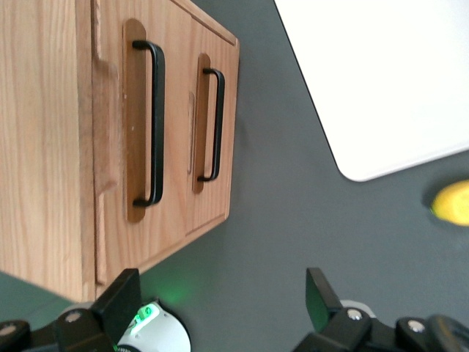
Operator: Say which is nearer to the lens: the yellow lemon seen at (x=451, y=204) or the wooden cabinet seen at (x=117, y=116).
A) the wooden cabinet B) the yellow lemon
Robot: A
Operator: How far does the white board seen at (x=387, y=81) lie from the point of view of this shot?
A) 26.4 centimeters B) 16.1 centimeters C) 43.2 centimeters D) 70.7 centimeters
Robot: C
